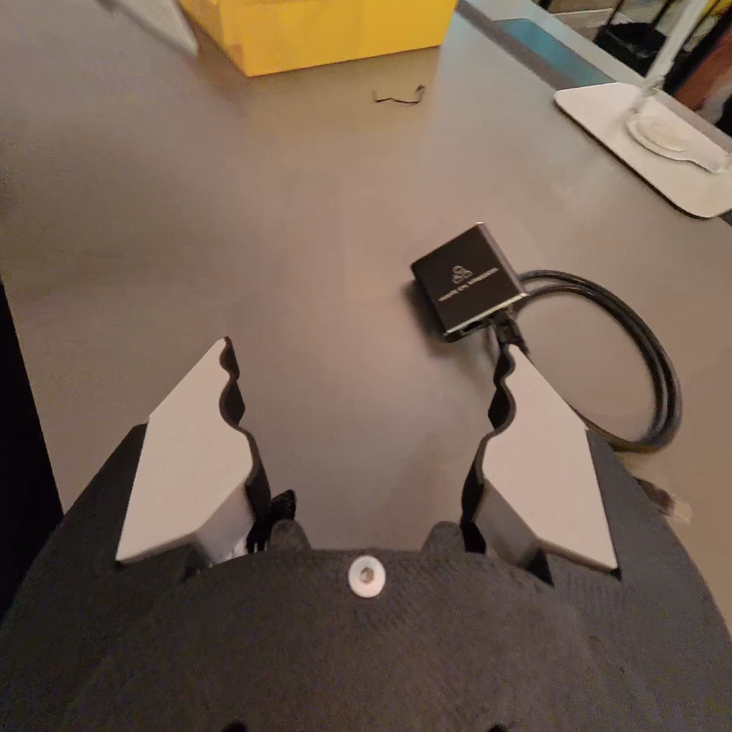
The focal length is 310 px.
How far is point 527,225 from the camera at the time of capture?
268 mm

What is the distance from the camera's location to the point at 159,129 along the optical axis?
9.84 inches

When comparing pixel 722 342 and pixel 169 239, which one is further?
pixel 722 342

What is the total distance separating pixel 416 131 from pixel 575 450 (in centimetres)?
33.9

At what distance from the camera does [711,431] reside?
0.672 feet

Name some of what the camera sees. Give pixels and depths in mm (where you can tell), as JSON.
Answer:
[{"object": "black ethernet cord", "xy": [649, 356]}, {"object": "switch", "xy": [469, 279], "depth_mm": 186}, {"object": "yellow bin", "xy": [333, 36], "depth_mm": 308}, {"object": "small dark wire scrap", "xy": [400, 99]}, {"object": "white tray", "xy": [618, 130], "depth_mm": 355}]

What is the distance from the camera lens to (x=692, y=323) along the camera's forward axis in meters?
0.245

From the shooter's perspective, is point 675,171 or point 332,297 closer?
point 332,297

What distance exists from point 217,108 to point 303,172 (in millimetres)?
108

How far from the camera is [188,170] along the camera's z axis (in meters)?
0.236

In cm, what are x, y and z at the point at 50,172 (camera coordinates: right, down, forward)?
(-22.2, -13.6, 21.5)

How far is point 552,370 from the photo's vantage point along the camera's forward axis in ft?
0.680

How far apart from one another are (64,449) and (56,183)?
0.628 feet

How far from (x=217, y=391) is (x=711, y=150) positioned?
0.592m

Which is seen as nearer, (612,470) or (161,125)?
(612,470)

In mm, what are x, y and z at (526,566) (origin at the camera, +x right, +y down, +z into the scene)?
(32, 41, 62)

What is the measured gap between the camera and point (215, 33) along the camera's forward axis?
0.918 ft

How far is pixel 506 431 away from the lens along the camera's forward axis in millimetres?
82
